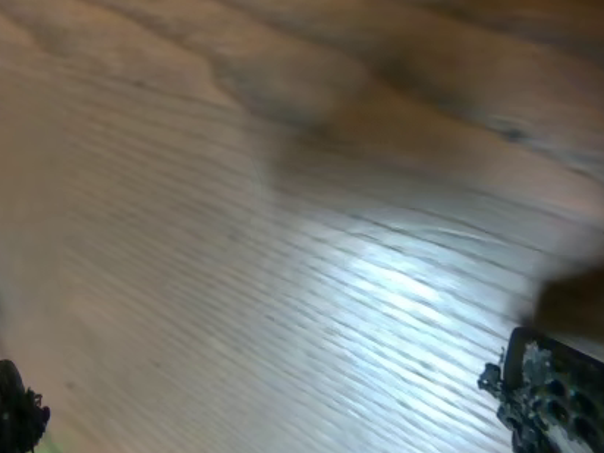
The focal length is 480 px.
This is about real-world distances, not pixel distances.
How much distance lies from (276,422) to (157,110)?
107 millimetres

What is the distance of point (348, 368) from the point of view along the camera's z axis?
13.6 cm

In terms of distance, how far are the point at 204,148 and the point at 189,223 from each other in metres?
0.026

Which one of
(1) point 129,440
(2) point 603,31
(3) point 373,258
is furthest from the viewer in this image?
(1) point 129,440

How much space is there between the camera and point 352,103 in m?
0.110

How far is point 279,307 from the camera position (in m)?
0.141

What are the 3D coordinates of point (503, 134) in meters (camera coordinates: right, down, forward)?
(0.039, -0.018, 0.098)

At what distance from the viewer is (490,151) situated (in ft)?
0.329

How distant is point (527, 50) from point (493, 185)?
26 mm

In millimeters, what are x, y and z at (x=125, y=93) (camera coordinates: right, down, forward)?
(-56, -42, 143)

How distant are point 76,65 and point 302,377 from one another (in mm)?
124

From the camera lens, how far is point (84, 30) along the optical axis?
0.469ft

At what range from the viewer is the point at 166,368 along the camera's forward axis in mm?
178

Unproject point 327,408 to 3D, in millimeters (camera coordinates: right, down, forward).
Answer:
(7, 54, 144)

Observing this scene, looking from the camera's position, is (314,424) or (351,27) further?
(314,424)

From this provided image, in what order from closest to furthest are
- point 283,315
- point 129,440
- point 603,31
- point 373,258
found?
point 603,31 → point 373,258 → point 283,315 → point 129,440

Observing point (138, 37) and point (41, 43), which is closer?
point (138, 37)

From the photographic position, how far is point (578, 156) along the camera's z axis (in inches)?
3.70

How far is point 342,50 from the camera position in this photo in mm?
107

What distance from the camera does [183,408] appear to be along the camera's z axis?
180 mm

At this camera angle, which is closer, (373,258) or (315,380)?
(373,258)

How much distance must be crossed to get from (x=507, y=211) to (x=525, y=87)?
0.082 feet

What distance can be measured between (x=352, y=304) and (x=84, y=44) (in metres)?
0.116
